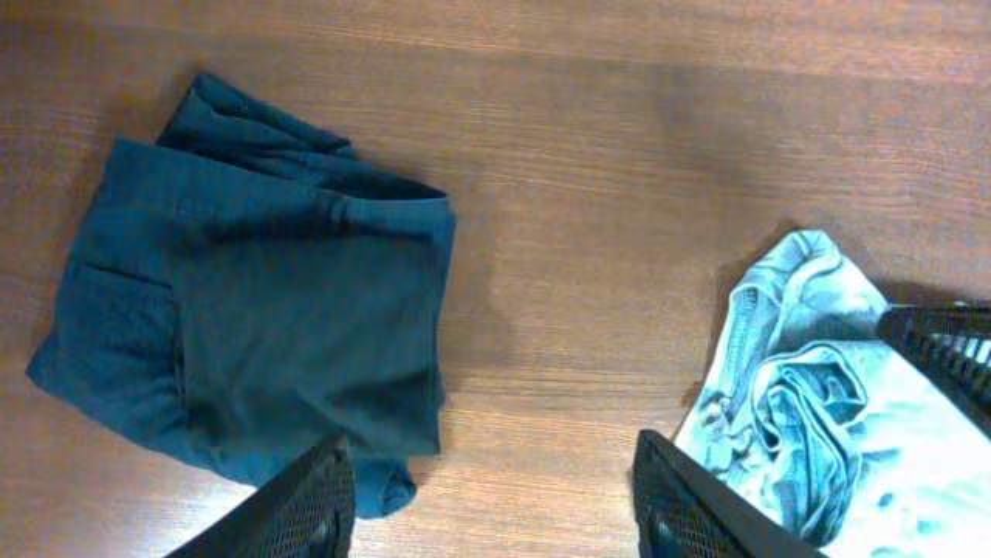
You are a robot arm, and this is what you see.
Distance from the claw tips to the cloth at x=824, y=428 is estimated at 376 mm.
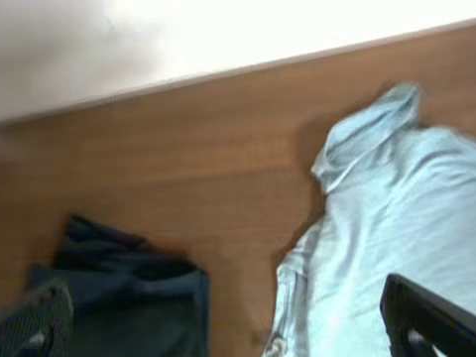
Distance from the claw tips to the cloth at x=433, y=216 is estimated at 353 mm.
